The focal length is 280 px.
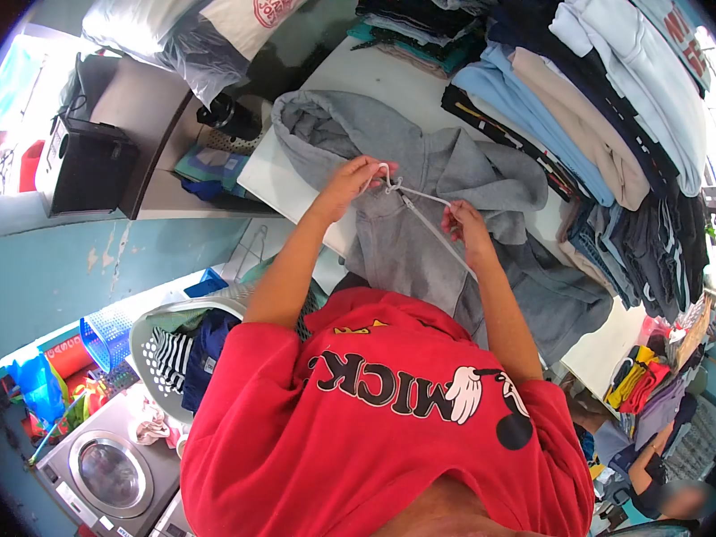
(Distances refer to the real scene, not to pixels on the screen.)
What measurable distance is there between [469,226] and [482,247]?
0.126ft

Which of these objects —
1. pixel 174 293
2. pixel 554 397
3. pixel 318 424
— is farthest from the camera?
pixel 174 293

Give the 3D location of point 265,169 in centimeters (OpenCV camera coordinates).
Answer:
(-19.4, -20.6, 52.3)

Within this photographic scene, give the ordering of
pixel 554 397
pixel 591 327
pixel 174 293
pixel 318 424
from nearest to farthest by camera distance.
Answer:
pixel 318 424, pixel 554 397, pixel 591 327, pixel 174 293

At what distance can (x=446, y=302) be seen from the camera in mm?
536

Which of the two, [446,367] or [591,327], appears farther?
[591,327]

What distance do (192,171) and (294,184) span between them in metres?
0.437

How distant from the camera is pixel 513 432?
0.187m

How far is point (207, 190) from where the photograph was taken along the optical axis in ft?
2.293

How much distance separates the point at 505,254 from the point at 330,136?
0.425 metres

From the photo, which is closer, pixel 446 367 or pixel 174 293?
pixel 446 367

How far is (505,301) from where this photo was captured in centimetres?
36.5

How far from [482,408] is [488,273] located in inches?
8.74

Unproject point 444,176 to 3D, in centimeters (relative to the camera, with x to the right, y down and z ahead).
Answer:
(15.9, -17.2, 47.2)

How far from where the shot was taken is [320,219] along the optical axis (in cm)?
38.3

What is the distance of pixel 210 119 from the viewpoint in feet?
1.675

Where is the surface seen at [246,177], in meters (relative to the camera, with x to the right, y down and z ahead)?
(-0.240, -0.195, 0.530)

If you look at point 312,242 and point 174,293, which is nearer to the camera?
point 312,242

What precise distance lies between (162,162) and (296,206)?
1.839 feet

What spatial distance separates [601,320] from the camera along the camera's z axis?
0.483 m

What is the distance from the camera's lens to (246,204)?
72.9 cm

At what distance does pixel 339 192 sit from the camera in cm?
38.1

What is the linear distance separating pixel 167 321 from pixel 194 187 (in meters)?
0.435
